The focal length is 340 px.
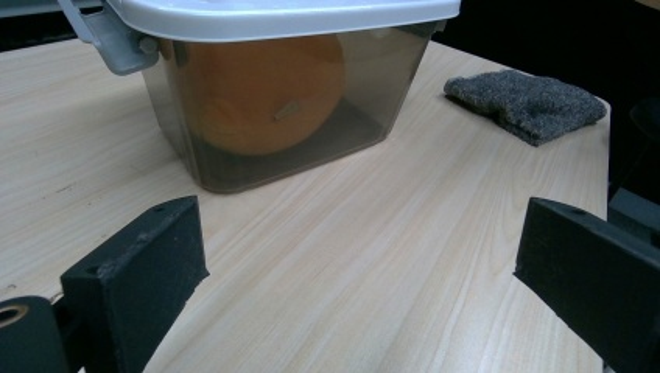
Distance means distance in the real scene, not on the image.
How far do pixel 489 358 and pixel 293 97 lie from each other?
0.644 feet

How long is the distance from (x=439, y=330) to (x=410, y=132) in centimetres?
21.2

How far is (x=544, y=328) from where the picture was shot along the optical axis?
0.670 feet

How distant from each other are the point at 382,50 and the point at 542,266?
0.665ft

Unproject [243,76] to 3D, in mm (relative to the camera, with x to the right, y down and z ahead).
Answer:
(-48, -62, 193)

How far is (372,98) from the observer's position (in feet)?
0.908

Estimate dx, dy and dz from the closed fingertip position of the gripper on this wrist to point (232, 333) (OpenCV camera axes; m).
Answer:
(-0.062, 0.072, 0.067)

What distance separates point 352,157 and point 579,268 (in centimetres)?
24.4

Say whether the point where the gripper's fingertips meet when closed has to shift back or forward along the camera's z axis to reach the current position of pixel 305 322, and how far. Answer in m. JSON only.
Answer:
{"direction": "forward", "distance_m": 0.076}

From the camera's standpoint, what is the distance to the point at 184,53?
168mm

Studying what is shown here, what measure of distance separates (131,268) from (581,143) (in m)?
0.464

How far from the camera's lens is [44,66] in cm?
36.3

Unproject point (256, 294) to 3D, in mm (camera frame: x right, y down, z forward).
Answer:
(-42, 64, 198)

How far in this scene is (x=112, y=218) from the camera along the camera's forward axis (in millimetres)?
225

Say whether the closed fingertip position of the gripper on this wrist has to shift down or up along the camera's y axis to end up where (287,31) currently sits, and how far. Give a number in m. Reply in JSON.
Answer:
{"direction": "up", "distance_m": 0.087}

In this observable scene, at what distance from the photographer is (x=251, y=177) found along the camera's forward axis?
10.01 inches

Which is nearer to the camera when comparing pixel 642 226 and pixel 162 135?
pixel 162 135

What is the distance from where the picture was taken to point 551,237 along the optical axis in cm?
7.7

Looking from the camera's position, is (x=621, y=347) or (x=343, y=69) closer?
(x=621, y=347)

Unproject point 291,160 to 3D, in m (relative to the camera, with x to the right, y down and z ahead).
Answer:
(-0.029, -0.020, 0.267)

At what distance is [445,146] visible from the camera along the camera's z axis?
0.342 meters

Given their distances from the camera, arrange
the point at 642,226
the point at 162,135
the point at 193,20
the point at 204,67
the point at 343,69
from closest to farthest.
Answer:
1. the point at 193,20
2. the point at 204,67
3. the point at 343,69
4. the point at 162,135
5. the point at 642,226

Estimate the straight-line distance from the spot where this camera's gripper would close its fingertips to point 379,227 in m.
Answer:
0.141

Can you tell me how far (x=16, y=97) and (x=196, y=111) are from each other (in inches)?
9.80

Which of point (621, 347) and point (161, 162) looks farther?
point (161, 162)

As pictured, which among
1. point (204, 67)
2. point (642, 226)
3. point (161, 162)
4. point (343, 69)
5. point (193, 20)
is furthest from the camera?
point (642, 226)

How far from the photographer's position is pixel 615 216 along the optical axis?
1.253 meters
